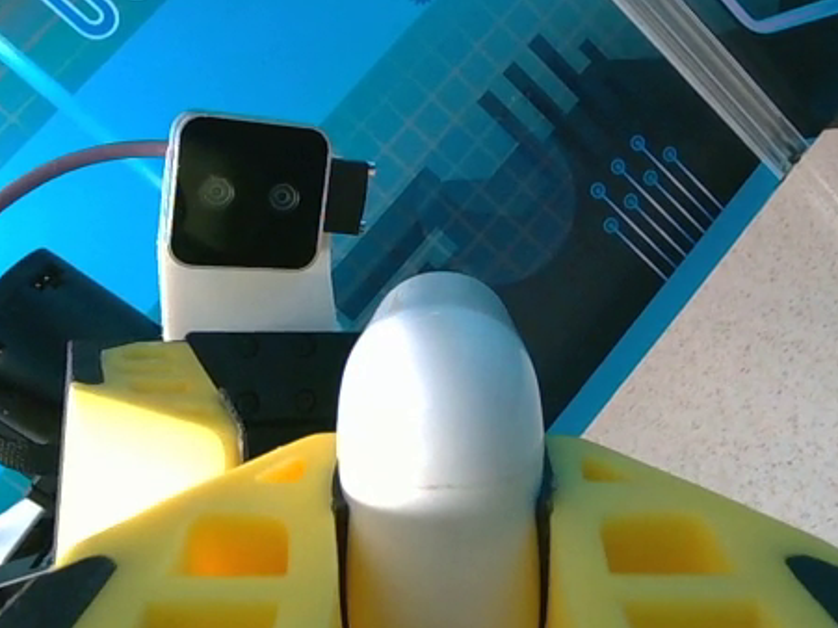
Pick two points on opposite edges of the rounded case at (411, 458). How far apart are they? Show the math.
Physical size ≈ 2.1 cm
Edge pixels: (337, 458), (543, 458)
Size in pixels = 543 - 337 = 206 px
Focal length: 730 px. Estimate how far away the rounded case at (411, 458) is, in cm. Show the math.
Distance = focal length × physical size / size in pixels = 730 × 2.1 / 206 = 7.4 cm
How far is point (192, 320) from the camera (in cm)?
20.3
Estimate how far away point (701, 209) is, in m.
0.864
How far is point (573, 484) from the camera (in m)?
0.076
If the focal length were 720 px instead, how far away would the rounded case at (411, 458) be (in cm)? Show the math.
Distance = focal length × physical size / size in pixels = 720 × 2.1 / 206 = 7.3 cm
